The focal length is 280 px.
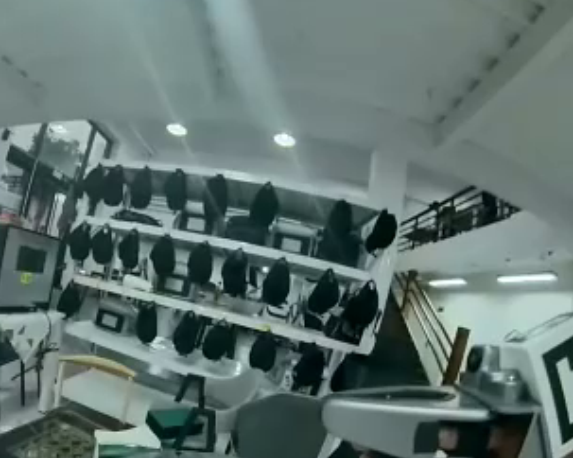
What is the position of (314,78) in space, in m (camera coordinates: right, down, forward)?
(0.267, -1.153, 2.318)

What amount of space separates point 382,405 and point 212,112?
295.0 centimetres

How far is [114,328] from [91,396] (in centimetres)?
54.5

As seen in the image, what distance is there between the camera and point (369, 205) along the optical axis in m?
1.818

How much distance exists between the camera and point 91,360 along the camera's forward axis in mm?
978

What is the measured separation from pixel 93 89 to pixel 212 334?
104.03 inches

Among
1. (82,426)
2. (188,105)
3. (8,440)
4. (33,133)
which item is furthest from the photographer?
(33,133)

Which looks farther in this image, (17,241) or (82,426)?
(17,241)

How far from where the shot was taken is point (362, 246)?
1851 millimetres

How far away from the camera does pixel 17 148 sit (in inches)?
144.21

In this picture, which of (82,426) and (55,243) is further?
(55,243)

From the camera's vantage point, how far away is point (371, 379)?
4.347 ft

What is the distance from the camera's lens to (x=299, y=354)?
62.75 inches

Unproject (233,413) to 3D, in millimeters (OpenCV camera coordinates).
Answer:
(-180, 787, 1061)

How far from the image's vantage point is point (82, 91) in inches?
94.77

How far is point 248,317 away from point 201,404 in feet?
1.934

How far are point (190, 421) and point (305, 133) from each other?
2.517 meters

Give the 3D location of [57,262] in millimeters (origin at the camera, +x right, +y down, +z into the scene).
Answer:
(-1306, 121, 1310)

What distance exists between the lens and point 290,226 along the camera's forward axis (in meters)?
1.948

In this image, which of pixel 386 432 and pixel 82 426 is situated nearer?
pixel 386 432

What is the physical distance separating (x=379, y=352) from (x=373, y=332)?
0.944 feet

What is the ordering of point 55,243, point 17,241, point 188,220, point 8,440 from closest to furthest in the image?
point 8,440 → point 17,241 → point 55,243 → point 188,220

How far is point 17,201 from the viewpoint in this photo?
3633mm
